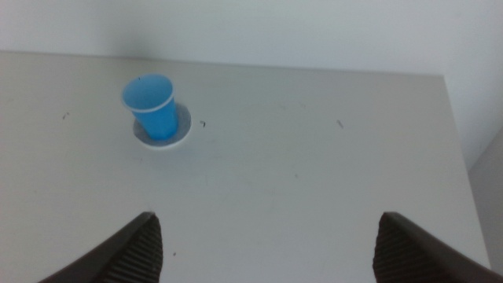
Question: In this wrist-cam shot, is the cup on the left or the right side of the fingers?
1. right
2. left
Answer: 2

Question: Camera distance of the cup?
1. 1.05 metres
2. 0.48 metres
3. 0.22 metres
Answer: 2

